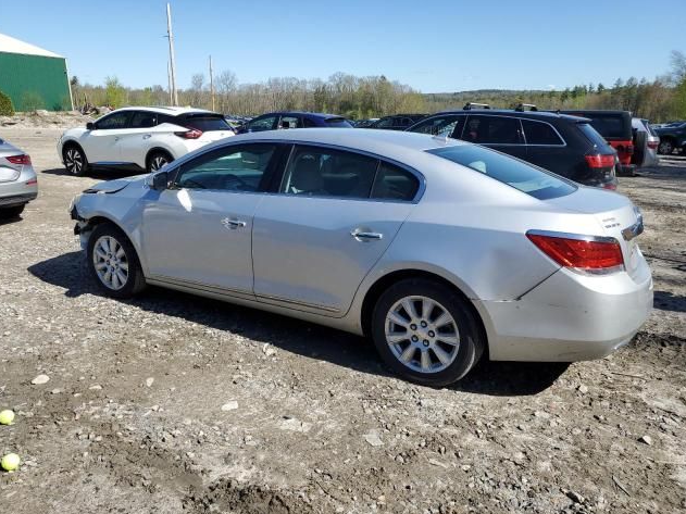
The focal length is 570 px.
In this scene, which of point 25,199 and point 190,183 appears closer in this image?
point 190,183

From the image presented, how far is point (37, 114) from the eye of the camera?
41123mm

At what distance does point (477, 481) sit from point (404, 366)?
1045 mm

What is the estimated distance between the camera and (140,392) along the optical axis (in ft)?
11.6

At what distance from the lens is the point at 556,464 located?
2887mm

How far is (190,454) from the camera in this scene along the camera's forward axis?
291 cm

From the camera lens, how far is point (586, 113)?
13518 mm

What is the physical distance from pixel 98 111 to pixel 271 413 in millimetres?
54889

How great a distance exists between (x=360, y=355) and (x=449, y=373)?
2.60 feet

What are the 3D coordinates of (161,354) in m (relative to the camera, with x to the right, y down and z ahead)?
(-1.29, 0.70, 4.06)

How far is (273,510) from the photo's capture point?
253 cm

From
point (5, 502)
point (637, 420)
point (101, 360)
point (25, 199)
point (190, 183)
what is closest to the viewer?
point (5, 502)

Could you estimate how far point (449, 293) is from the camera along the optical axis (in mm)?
3437

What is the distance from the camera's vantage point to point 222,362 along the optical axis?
397 centimetres

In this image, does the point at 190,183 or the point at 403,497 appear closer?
the point at 403,497

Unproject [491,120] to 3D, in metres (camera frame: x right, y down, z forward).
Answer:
(2.35, -2.16, 9.01)

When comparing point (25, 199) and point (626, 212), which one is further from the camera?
point (25, 199)

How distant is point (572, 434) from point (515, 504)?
766mm

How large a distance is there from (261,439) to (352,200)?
163 cm

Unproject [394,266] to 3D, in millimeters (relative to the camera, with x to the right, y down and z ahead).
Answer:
(318, 61, 3548)

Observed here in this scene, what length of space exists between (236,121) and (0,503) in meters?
25.2

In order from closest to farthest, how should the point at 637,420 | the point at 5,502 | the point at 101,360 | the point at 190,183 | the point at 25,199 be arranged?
the point at 5,502
the point at 637,420
the point at 101,360
the point at 190,183
the point at 25,199

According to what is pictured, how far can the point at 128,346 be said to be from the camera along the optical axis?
4185 mm
